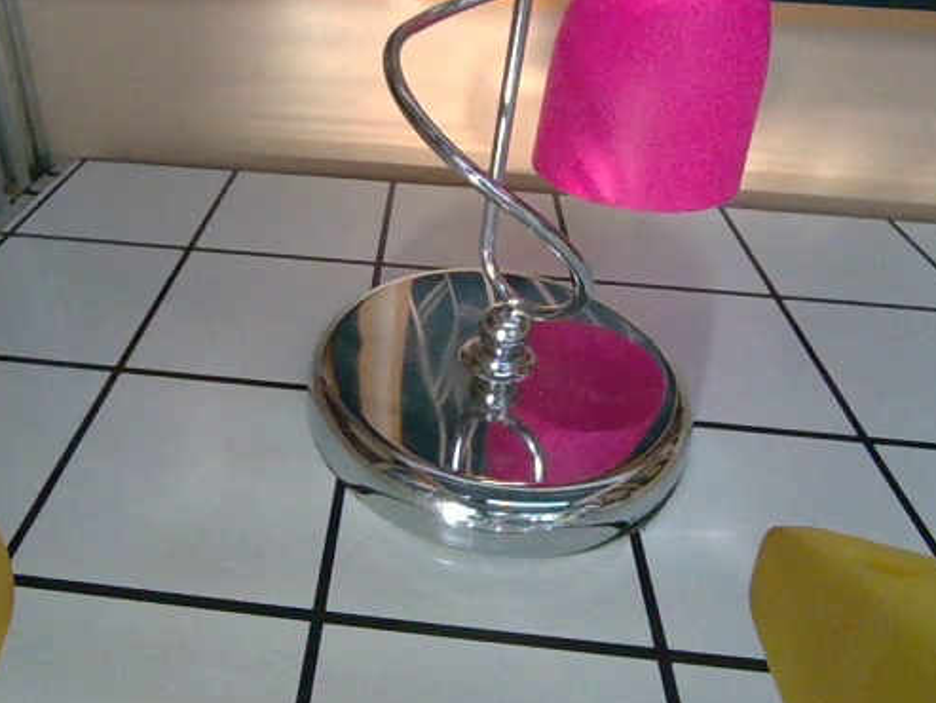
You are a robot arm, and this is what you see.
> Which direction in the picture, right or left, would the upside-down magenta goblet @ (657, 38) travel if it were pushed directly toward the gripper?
left
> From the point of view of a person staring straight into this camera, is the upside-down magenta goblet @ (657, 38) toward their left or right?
left
